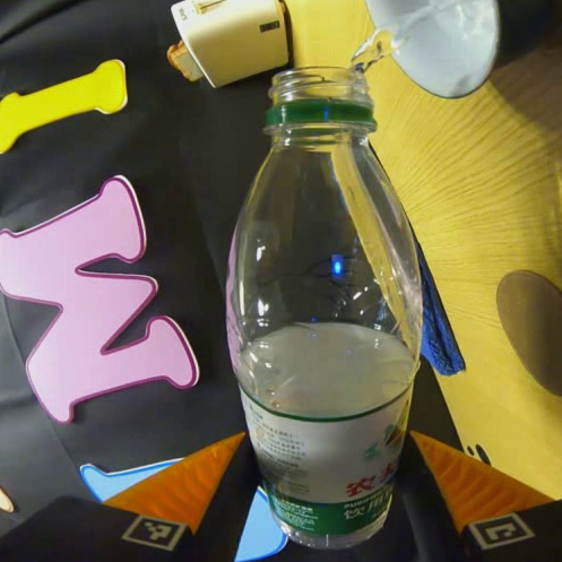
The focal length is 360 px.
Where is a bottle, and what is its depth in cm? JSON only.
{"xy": [325, 296], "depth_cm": 8.9}
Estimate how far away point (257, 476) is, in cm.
11.9
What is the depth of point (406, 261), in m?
0.097
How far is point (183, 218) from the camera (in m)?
0.496
